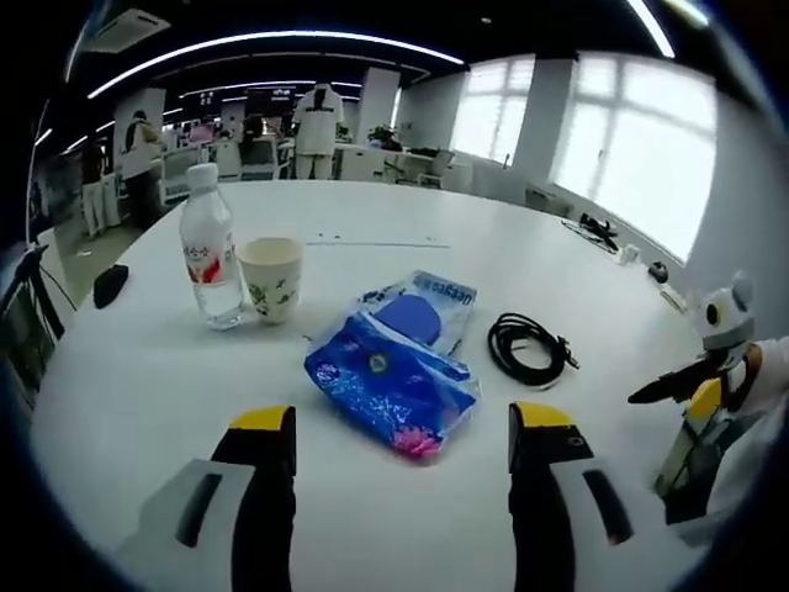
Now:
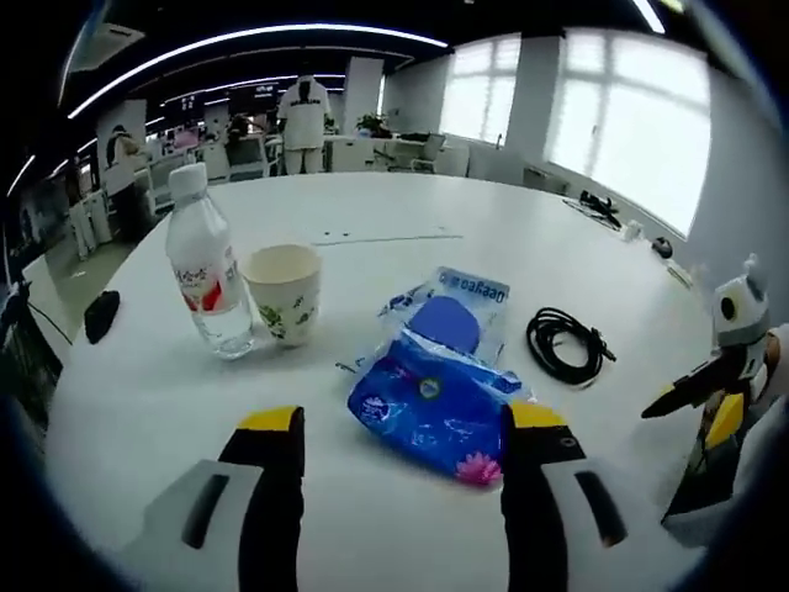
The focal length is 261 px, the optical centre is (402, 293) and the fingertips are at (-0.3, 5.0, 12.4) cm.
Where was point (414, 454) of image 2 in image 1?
[360, 420]
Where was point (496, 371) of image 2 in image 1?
[447, 361]
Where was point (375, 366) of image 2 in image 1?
[333, 339]
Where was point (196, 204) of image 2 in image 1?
[207, 195]
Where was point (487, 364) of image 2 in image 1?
[441, 354]
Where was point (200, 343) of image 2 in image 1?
[197, 314]
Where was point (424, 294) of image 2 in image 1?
[396, 292]
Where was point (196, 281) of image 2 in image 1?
[200, 257]
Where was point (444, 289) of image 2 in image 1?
[416, 290]
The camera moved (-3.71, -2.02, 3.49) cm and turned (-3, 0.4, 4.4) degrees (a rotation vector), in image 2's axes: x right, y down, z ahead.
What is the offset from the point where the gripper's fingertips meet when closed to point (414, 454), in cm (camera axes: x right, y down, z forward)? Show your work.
Match in image 1: (360, 420)
Lens distortion: too large to triangulate
Depth by eye ≈ 15.5 cm
Right of the camera ≈ 0.9 cm
Down from the camera ≈ 11.1 cm
From the fingertips = (right, down, depth) - fingertips = (0.9, 11.1, 15.5) - (-0.3, 5.0, 12.4) = (1.2, 6.1, 3.1) cm
Between the fingers? no
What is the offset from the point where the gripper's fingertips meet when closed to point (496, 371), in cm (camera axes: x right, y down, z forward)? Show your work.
Match in image 1: (447, 361)
Lens distortion: too large to triangulate
Depth by eye ≈ 22.3 cm
Right of the camera ≈ 8.7 cm
Down from the camera ≈ 7.3 cm
From the fingertips = (right, down, depth) - fingertips = (8.7, 7.3, 22.3) - (-0.3, 5.0, 12.4) = (9.0, 2.3, 9.9) cm
Between the fingers? no
